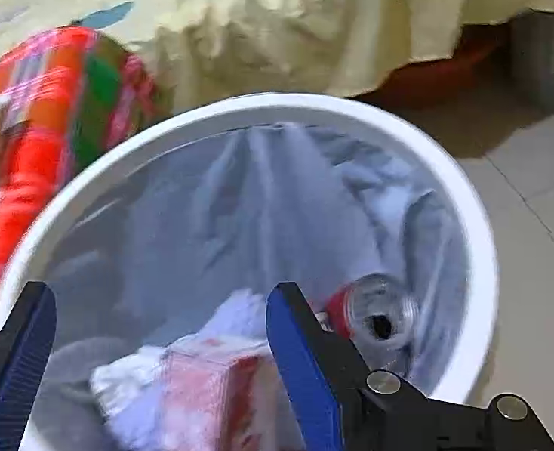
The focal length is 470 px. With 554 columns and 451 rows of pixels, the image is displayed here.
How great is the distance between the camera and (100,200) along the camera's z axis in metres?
0.272

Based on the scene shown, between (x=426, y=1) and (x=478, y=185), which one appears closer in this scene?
(x=426, y=1)

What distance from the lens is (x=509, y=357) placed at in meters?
0.635

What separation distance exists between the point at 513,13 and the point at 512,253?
1.284 ft

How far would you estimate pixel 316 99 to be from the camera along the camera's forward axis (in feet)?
0.872

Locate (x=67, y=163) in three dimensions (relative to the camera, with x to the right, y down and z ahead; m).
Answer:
(-0.159, -0.046, 0.327)

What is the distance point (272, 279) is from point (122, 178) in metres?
0.128

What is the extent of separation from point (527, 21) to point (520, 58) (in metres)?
0.100

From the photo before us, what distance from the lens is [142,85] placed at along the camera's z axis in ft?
1.711

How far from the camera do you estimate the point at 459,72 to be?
0.906m

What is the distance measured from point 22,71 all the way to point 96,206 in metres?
0.248

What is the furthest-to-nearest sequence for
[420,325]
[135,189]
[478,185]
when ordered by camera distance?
[478,185]
[135,189]
[420,325]

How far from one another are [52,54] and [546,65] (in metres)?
0.902

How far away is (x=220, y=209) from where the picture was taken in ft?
1.009

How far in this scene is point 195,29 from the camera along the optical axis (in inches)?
22.47

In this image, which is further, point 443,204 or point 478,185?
point 478,185

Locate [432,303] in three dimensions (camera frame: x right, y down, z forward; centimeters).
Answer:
(8.5, 4.2, 23.8)

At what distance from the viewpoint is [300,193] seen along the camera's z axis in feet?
0.979

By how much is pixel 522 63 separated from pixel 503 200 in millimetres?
305

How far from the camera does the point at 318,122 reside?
0.269 m

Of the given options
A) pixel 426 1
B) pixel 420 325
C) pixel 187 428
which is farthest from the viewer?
pixel 426 1

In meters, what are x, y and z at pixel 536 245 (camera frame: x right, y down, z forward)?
(0.469, 0.047, 0.738)

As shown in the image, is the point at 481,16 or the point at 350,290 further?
the point at 481,16
